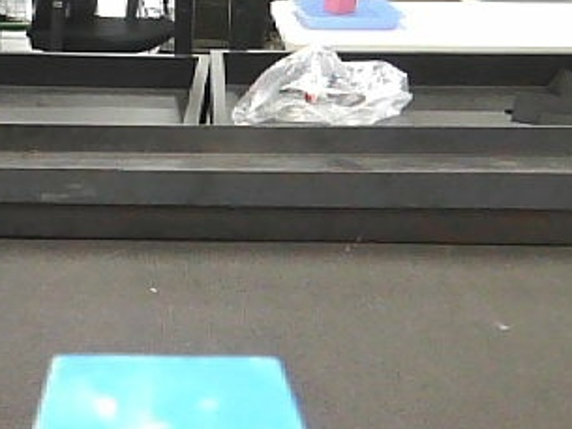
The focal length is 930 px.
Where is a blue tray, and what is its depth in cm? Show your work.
Position in the image: (374, 12)
Edge pixels: (295, 13), (400, 13)
Apparent size = 400 - 295 = 105 px
True size ≈ 23.0 cm
Depth = focal length × true size / apparent size = 930 × 23.0 / 105 = 203.7 cm
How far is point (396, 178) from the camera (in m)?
0.905
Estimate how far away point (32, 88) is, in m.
1.724
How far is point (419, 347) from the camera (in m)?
0.749
